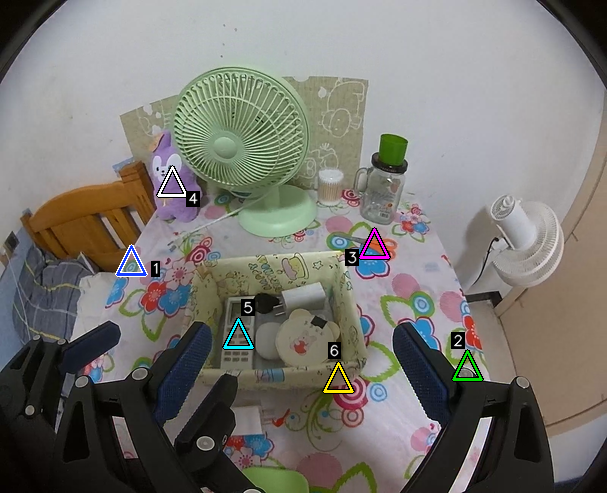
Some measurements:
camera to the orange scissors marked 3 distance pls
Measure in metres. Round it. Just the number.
0.44
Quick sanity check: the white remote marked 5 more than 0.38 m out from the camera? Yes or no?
No.
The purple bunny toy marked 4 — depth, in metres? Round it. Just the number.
0.44
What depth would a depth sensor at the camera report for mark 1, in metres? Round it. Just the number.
0.43
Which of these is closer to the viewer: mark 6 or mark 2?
mark 6
